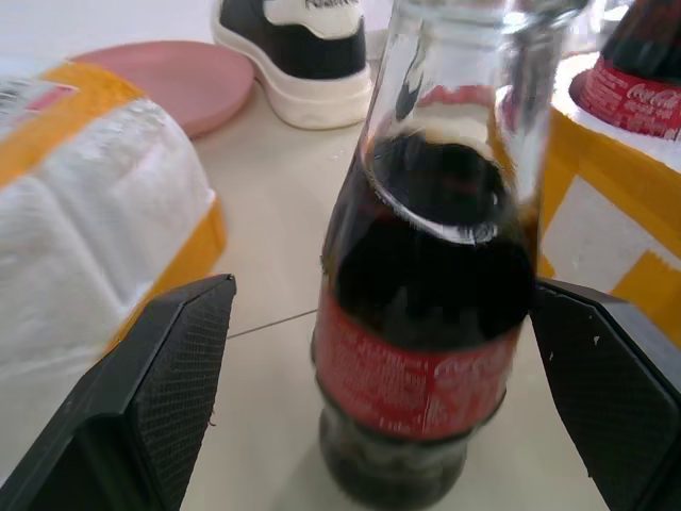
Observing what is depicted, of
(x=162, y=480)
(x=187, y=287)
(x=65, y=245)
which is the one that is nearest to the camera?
(x=162, y=480)

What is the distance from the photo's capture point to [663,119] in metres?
0.153

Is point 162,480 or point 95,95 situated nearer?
point 162,480

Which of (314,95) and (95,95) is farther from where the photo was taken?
(314,95)

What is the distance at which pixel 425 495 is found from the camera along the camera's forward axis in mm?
143

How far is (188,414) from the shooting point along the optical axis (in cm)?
7.2

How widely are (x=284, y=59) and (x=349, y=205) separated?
0.280 m

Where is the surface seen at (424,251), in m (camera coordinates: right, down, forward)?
(0.016, -0.001, 0.079)

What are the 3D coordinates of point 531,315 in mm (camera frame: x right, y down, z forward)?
(43, 13, 95)

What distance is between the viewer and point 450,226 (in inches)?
3.08

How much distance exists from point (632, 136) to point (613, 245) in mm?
40

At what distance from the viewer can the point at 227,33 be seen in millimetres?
387

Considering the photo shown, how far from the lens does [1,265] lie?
0.124m

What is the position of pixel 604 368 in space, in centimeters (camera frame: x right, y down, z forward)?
(4.4, 1.9, 6.9)

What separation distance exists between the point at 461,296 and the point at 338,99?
0.281 metres

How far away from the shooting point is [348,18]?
0.303 meters

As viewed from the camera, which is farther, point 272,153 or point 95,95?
point 272,153

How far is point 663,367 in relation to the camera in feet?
0.197

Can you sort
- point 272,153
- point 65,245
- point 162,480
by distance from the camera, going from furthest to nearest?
1. point 272,153
2. point 65,245
3. point 162,480

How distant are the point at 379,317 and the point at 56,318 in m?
0.118

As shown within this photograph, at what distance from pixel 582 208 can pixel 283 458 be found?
154mm

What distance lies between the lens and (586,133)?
156mm

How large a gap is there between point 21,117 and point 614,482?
205mm
